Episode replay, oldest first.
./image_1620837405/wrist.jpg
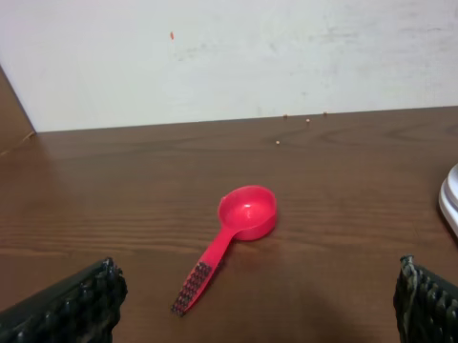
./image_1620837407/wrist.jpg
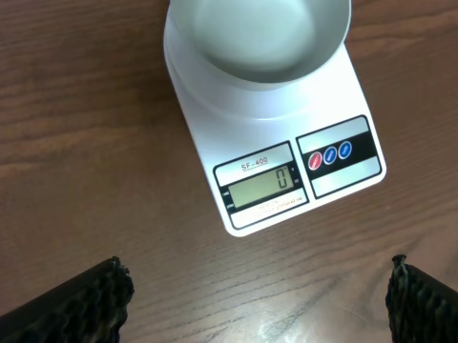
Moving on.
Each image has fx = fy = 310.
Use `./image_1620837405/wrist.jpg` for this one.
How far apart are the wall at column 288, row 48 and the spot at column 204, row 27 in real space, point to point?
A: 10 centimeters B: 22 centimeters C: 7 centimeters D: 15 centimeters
D
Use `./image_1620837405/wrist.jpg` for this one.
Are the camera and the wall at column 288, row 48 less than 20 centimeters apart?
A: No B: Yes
A
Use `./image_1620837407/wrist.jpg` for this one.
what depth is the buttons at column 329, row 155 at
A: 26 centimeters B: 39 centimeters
A
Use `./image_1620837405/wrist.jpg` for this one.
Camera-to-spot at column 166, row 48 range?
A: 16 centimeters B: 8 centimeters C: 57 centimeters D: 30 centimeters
C
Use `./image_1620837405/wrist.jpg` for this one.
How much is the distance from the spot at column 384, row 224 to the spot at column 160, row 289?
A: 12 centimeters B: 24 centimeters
B
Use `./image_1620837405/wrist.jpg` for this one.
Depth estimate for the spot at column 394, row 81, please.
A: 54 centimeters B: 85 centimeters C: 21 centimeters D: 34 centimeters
A
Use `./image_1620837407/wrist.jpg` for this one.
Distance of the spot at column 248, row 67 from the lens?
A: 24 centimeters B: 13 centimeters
A
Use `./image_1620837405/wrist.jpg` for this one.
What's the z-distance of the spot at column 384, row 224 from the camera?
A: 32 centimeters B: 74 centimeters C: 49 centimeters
A
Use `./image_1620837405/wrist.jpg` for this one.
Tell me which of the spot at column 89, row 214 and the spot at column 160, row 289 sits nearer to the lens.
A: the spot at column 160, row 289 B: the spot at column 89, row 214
A
